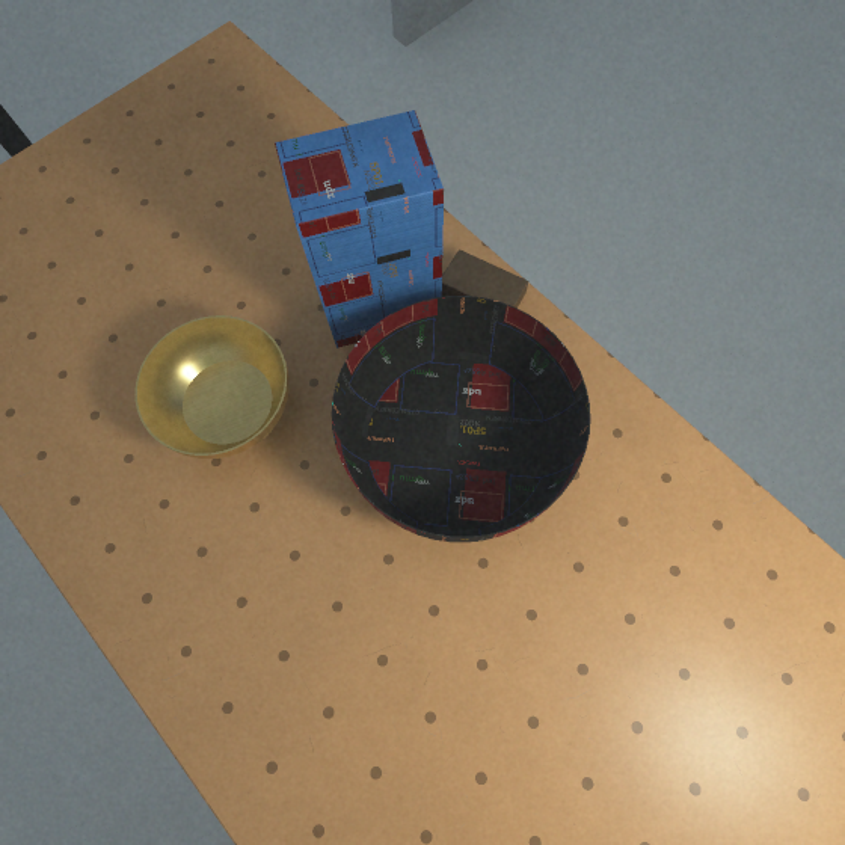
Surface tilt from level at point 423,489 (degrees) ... 0 degrees
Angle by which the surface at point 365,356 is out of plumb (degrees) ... 6 degrees
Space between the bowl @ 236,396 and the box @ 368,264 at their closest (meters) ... 0.05 m
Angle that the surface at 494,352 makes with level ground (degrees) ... 67 degrees
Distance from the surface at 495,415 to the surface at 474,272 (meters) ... 0.14 m
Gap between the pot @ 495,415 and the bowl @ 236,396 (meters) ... 0.05 m
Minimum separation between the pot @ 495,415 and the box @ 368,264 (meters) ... 0.02 m
